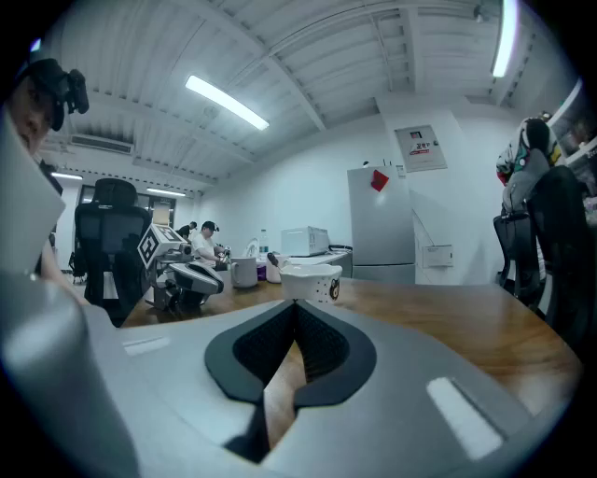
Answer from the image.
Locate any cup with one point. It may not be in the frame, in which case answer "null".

(x=311, y=282)

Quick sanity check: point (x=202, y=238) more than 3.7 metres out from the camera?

No

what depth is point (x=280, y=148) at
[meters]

2.46

